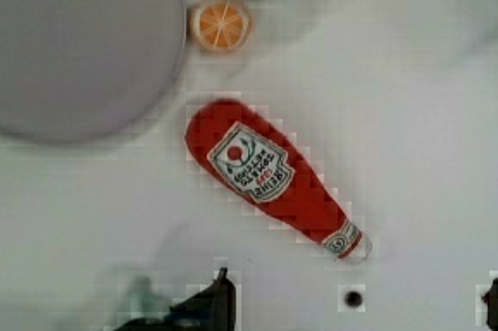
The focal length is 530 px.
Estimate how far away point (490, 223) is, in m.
0.509
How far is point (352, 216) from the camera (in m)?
0.498
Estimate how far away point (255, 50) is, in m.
0.466
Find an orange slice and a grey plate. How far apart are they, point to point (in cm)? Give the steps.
Orange slice: pixel (221, 23), depth ≈ 43.2 cm
Grey plate: pixel (56, 64), depth ≈ 42.8 cm
Gap in the image plane ≈ 13.7 cm
Depth gap = 43.2 − 42.8 = 0.4 cm
Straight-line distance = √(gap in the image plane² + depth gap²) = √(13.7² + 0.4²) = 13.7 cm
